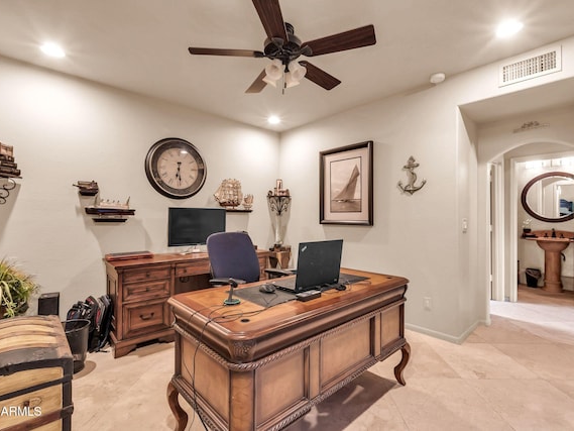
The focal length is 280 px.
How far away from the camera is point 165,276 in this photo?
3012mm

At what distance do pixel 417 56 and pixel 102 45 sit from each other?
283cm

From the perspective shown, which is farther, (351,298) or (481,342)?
(481,342)

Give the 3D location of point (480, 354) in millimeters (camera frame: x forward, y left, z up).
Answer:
(2744, -1892, -1359)

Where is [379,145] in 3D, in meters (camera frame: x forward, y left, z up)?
(3.60, -1.18, 0.88)

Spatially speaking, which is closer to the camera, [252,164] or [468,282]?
[468,282]

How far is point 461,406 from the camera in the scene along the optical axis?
1991 mm

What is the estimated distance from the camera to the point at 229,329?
1235 mm

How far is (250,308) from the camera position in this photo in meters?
1.52

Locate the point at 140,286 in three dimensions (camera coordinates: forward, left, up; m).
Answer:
(2.86, 1.46, -0.70)

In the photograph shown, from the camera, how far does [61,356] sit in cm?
156

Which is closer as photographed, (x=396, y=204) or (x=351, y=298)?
(x=351, y=298)

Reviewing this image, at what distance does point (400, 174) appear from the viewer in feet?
11.2

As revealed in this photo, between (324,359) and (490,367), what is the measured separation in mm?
1938

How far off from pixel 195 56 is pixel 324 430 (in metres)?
3.15

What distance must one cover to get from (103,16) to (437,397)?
3.79 metres

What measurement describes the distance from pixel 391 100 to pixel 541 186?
391 cm

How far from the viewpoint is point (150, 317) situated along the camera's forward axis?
2.93 meters

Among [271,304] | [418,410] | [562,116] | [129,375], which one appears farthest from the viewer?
[562,116]

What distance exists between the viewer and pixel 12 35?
7.84 feet

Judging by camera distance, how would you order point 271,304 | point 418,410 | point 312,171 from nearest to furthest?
point 271,304, point 418,410, point 312,171

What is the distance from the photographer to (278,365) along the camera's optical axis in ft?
4.40

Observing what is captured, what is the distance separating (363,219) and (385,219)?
304 millimetres
